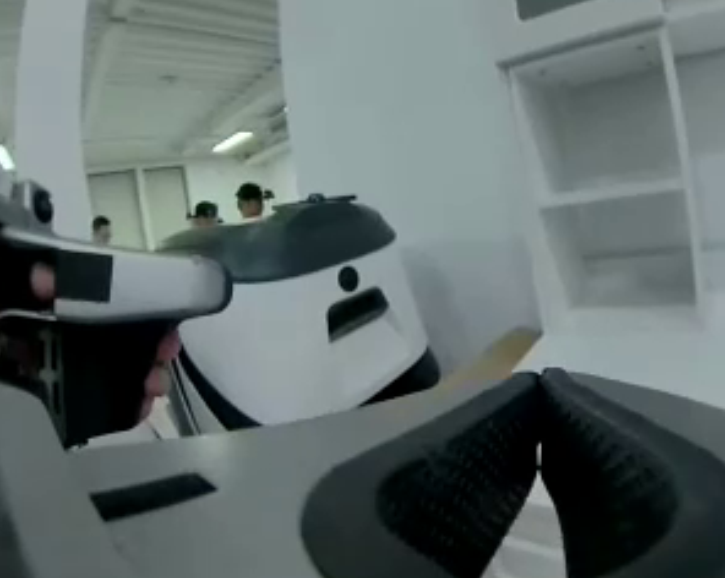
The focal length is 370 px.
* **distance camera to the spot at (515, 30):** 491 mm
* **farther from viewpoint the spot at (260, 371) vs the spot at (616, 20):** the spot at (260, 371)
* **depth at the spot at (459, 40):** 842 mm
